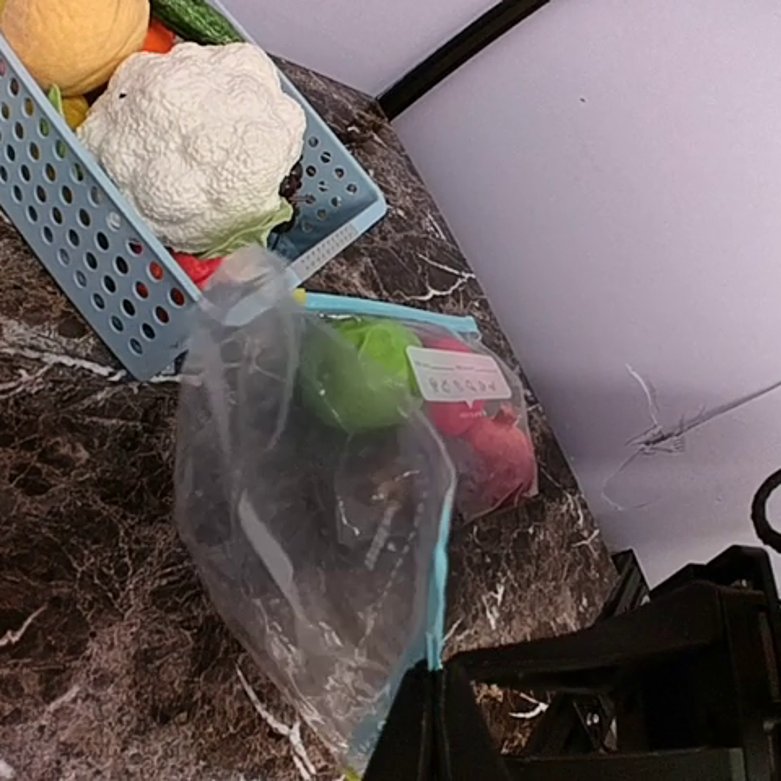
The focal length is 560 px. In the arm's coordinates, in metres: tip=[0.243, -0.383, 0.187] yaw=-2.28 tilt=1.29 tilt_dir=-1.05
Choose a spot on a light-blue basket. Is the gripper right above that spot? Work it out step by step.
Light-blue basket: at (113, 267)
Spot straight below the gripper: (113, 710)
Gap right in the image ≈ -0.075 m
Gap up in the image ≈ 0.167 m
Image right, in the arm's axes = (cos(yaw), sin(yaw)) = (cos(-2.28), sin(-2.28)) = (-0.651, -0.759)
Image up, in the arm's axes = (-sin(yaw), cos(yaw)) = (0.759, -0.651)
Move = gap right × image right + gap up × image up = -0.075 × (-0.651, -0.759) + 0.167 × (0.759, -0.651) = (0.176, -0.052) m
Target = tip + move = (0.243, -0.383) + (0.176, -0.052) = (0.419, -0.435) m
Distance to move = √(0.176² + (-0.052)²) = 0.184 m
Lined up (within 0.02 m)? 0.184 ≥ 0.02, so no
